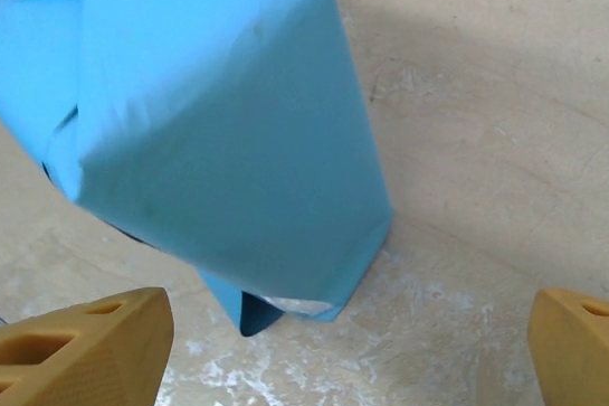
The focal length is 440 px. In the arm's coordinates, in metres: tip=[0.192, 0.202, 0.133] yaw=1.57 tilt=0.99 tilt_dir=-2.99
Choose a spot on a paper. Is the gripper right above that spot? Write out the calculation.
Paper: pixel (217, 132)
Spot straight below the gripper: (411, 352)
Offset right in the picture ~ -0.025 m
Offset up in the picture ~ 0.034 m
Picture right, in the arm's axes = (cos(yaw), sin(yaw)) = (cos(1.57), sin(1.57)) = (0.001, 1.000)
Picture up, in the arm's axes = (-sin(yaw), cos(yaw)) = (-1.000, 0.001)
Move = offset right * picture right + offset up * picture up = -0.025 * (0.001, 1.000) + 0.034 * (-1.000, 0.001) = (-0.034, -0.025) m
Target = tip + move = (0.192, 0.202) + (-0.034, -0.025) = (0.158, 0.177) m
Distance to move = sqrt((-0.034)**2 + (-0.025)**2) = 0.042 m
Lined up (within 0.02 m)? 0.042 >= 0.02, so no
